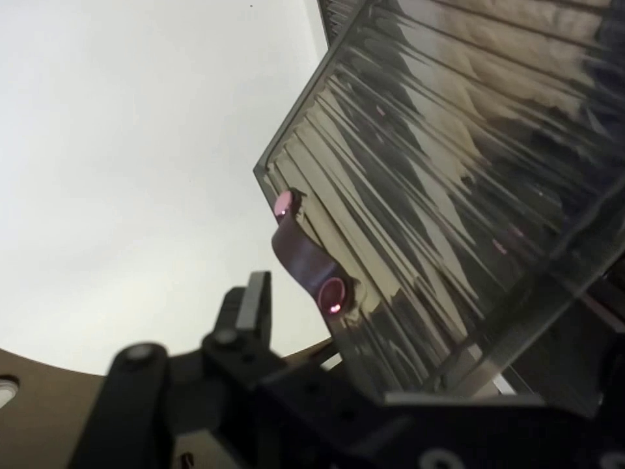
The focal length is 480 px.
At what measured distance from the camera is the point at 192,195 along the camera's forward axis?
669 mm

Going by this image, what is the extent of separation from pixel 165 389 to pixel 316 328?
78.6cm

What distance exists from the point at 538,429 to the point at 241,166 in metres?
0.609

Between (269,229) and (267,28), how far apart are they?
293 millimetres

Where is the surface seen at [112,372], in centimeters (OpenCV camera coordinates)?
(-4.2, 2.9, 10.1)

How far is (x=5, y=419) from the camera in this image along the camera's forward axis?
5.962 ft

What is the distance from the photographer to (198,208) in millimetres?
684

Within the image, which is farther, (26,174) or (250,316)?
(26,174)

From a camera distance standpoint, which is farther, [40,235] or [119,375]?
[40,235]

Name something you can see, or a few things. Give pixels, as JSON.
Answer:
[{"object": "brown handle", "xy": [304, 257]}]

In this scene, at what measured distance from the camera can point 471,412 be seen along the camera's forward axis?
0.094 m

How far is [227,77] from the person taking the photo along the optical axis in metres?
0.593

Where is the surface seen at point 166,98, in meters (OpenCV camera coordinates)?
(-0.179, -0.167, 0.585)

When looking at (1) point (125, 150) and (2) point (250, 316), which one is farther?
(1) point (125, 150)

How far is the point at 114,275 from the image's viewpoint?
0.705m

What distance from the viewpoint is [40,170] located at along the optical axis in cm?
58.8

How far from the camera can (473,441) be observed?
86 mm
